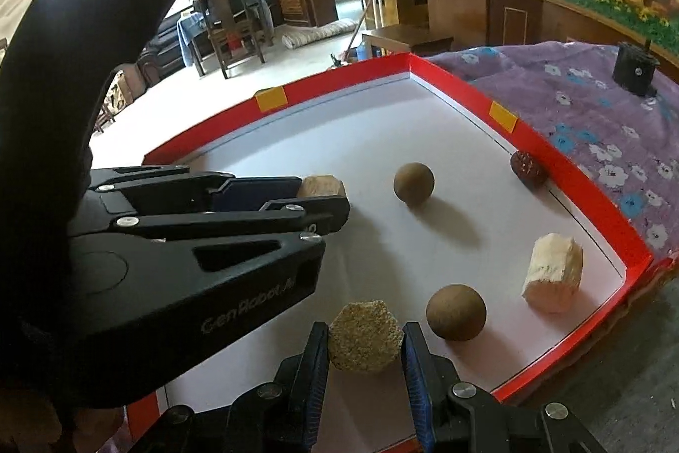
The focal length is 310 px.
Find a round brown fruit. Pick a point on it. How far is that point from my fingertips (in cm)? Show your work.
Where the fingertips would meet: pixel (363, 340), depth ≈ 12.9 cm
Round brown fruit: pixel (455, 308), depth ≈ 11.1 cm
Ahead = object depth − fingertip depth = 11.1 − 12.9 = -1.8 cm
Right of the fingertips ≈ 3.5 cm
Down from the fingertips ≈ -1.6 cm
Straight-line distance = √(ahead² + right² + down²) = √((-1.8)² + 3.5² + (-1.6)²) = 4.2 cm
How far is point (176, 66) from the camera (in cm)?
286.4
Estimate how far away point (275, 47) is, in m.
2.601
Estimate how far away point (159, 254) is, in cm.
5.8
